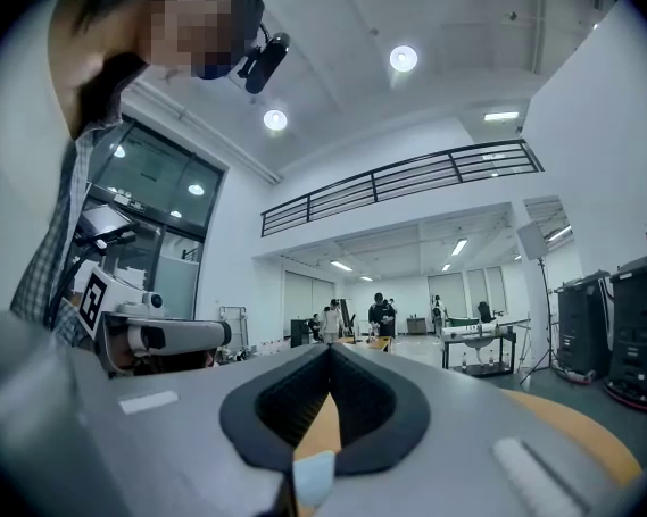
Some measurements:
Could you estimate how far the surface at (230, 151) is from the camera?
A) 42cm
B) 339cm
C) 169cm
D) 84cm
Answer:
B
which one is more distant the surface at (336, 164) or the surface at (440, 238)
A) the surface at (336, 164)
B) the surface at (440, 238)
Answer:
A
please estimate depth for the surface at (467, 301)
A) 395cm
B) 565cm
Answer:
A
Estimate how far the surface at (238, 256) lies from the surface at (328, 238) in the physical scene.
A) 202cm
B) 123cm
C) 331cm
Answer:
A
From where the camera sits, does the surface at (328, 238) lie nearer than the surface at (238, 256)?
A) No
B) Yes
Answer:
B
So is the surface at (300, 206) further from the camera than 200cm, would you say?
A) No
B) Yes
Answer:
B
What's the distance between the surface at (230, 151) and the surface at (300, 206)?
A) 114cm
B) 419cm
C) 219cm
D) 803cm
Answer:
C
